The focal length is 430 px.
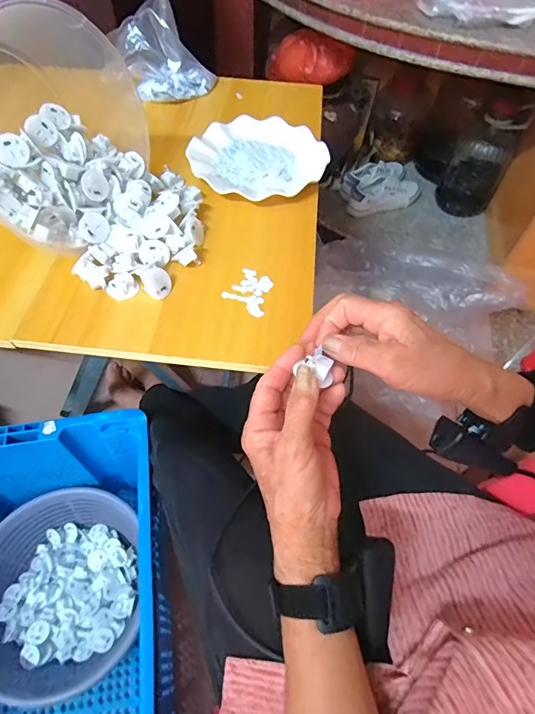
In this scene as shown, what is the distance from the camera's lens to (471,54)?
79.5 cm

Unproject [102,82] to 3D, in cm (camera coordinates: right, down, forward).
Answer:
(-25.6, -42.6, 64.3)

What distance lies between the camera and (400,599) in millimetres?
402

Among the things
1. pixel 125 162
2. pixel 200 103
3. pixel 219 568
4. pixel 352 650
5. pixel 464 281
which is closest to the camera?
pixel 352 650

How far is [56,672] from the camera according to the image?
2.278ft

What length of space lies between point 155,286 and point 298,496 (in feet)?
0.881

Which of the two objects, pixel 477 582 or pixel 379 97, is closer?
pixel 477 582

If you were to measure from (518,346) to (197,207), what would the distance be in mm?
965

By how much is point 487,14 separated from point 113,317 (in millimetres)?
903

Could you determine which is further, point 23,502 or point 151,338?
point 23,502

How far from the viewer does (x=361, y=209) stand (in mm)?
1280

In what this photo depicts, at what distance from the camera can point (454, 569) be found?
1.322ft

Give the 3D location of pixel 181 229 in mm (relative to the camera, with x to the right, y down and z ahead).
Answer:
(-100, -150, 492)

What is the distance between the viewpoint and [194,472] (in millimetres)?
505

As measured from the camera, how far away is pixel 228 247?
0.507m

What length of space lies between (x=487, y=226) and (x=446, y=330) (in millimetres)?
526

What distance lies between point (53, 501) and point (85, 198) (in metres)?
0.563

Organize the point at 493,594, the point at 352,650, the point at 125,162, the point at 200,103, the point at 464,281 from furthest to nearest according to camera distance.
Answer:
the point at 464,281 > the point at 200,103 > the point at 125,162 > the point at 493,594 > the point at 352,650

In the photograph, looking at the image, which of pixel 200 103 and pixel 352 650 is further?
pixel 200 103

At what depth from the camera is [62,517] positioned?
0.797 metres

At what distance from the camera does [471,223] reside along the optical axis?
4.279 ft

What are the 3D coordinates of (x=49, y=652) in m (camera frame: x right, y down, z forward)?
(-0.349, 0.471, 0.698)

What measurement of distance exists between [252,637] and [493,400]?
297 mm
